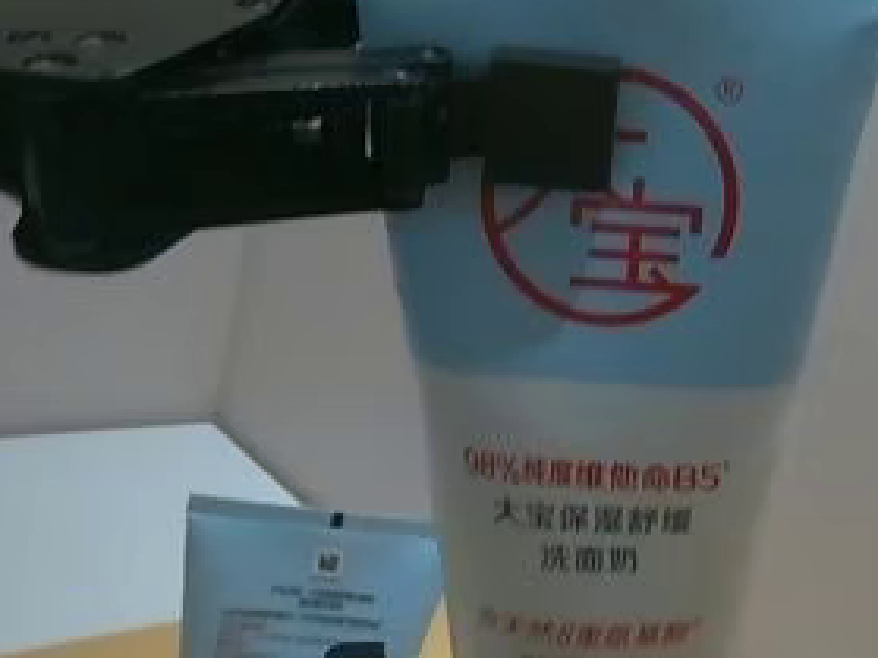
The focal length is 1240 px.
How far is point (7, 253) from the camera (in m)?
0.678
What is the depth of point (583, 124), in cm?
16.8
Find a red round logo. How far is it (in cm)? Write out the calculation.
Pixel: (643, 243)
Opposite edges: (527, 295), (719, 133)
Apparent span = sqrt((719 - 527)^2 + (295 - 133)^2) = 251 px
True span ≈ 3.6 cm
Depth = focal length * true span / apparent span = 1240 * 3.6 / 251 = 17.8 cm
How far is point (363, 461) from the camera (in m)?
0.697
